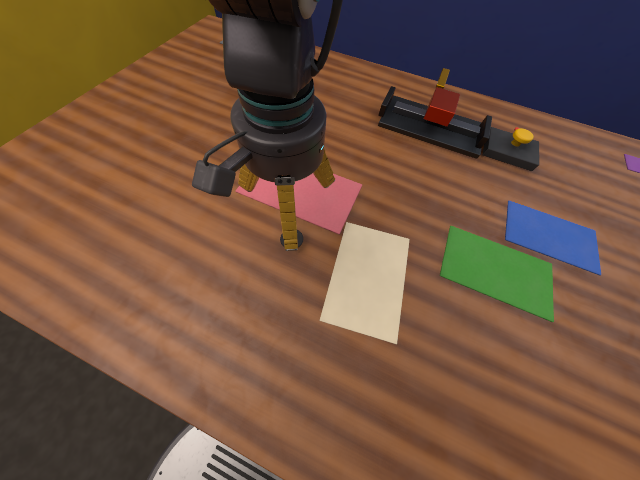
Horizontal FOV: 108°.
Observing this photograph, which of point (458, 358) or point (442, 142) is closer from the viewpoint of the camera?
point (458, 358)

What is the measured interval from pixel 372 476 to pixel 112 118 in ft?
2.91

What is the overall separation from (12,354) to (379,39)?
2.62 metres

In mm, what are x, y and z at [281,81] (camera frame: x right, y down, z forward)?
(-26, -108, 160)

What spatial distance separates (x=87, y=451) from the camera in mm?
870

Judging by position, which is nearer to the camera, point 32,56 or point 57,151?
point 57,151

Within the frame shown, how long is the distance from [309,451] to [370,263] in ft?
0.95

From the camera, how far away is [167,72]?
2.221ft

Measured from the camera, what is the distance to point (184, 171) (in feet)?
1.69

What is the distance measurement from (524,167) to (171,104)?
90.6 centimetres

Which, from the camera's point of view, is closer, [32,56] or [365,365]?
[365,365]

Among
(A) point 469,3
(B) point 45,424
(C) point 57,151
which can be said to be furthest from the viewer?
(A) point 469,3

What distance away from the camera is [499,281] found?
43.1 cm

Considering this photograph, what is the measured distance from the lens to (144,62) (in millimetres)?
694

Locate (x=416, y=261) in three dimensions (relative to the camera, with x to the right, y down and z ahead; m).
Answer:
(0.184, 0.041, 0.445)

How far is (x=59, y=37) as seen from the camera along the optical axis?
1189 mm

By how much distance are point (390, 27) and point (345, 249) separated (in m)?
1.84

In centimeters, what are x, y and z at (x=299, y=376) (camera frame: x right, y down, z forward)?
(-3.1, 20.4, 35.0)

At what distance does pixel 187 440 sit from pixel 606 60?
259.9cm

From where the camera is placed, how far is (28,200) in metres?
0.46

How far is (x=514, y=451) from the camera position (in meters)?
0.32

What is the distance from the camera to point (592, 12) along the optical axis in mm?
1173

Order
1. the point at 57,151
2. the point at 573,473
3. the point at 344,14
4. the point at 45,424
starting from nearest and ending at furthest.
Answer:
1. the point at 573,473
2. the point at 57,151
3. the point at 45,424
4. the point at 344,14
